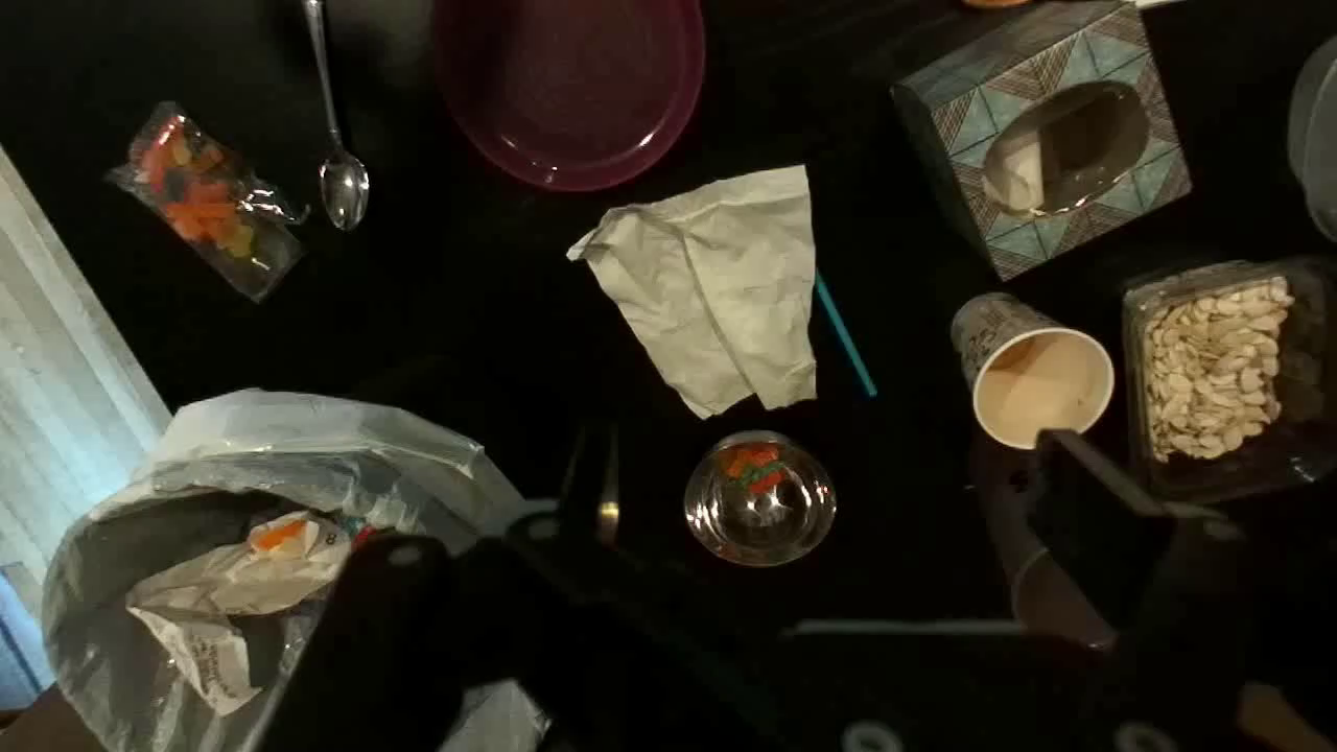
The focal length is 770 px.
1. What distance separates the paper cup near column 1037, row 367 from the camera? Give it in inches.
The depth is 23.4 in.
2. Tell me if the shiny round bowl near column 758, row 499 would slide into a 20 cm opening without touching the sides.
Yes
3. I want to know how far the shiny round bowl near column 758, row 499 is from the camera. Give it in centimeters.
It's roughly 65.5 cm from the lens.
